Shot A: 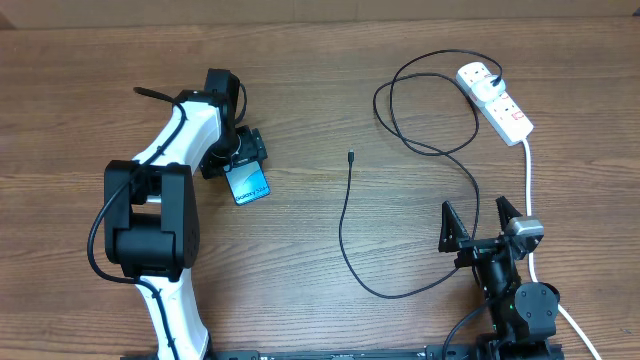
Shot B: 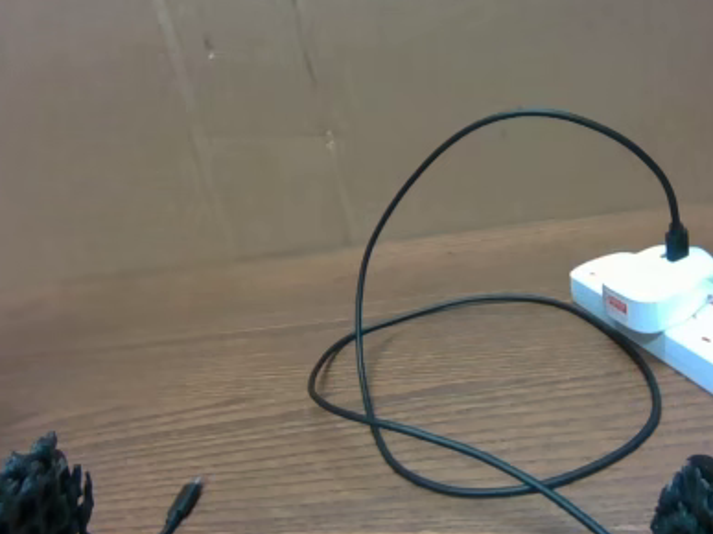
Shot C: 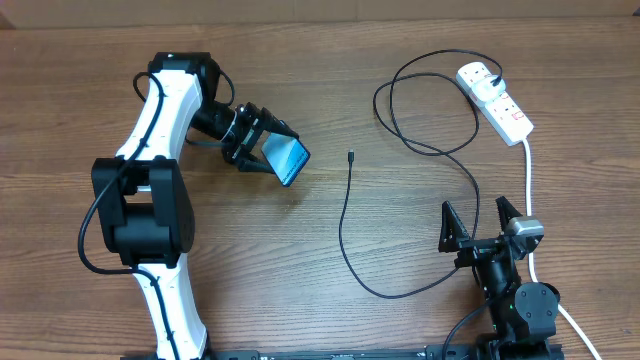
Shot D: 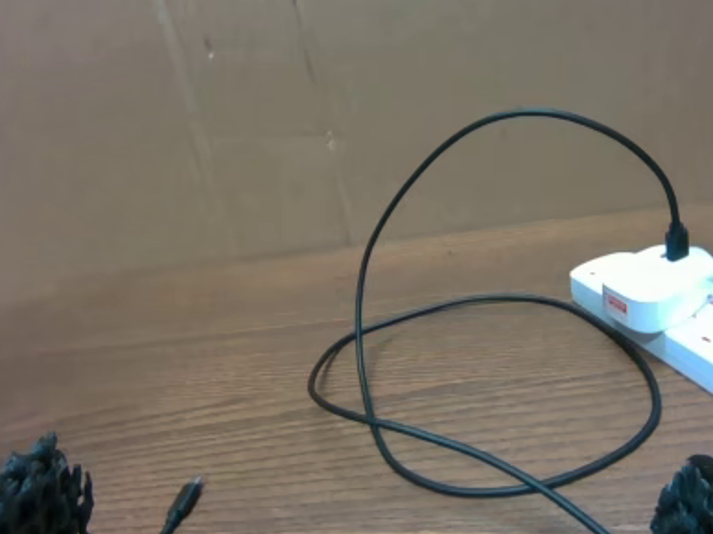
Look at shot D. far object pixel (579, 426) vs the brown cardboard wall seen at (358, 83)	brown cardboard wall seen at (358, 83)
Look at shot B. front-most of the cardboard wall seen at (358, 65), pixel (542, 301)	pixel (542, 301)
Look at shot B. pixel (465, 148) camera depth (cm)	59.6
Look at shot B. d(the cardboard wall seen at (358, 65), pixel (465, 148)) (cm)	13.3
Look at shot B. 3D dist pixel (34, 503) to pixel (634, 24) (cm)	58.1
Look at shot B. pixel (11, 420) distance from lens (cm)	49.5
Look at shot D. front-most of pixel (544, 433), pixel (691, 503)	pixel (691, 503)
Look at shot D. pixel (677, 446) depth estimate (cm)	31.5
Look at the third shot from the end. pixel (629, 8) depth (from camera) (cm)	51.4
